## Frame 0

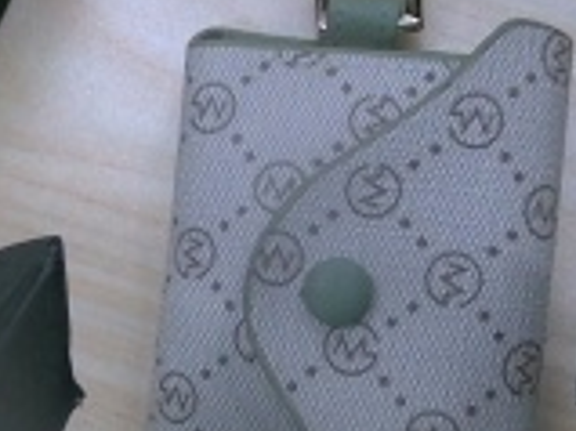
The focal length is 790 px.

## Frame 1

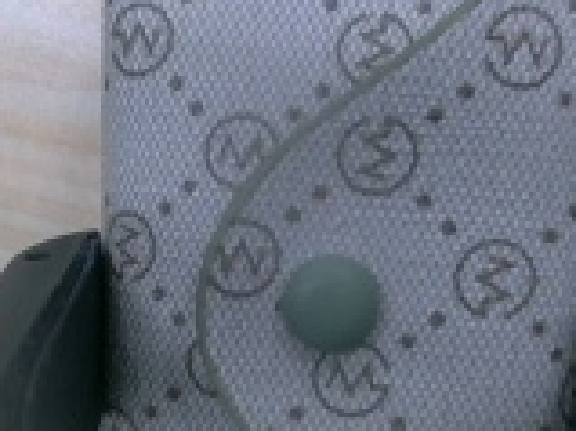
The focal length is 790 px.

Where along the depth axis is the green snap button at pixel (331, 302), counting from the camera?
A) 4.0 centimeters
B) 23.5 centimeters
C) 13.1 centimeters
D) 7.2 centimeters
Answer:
D) 7.2 centimeters
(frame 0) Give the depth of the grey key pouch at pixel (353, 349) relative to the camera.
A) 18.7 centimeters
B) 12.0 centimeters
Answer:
B) 12.0 centimeters
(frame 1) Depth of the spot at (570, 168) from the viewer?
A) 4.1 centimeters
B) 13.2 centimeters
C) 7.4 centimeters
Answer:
C) 7.4 centimeters
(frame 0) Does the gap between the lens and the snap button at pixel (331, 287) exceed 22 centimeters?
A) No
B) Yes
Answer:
A) No
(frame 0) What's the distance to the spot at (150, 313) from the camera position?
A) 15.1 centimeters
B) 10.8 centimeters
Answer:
A) 15.1 centimeters
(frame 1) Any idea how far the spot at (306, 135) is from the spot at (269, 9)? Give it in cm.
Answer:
1.4 centimeters.
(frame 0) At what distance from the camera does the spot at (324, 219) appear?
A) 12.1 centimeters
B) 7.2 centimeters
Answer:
A) 12.1 centimeters
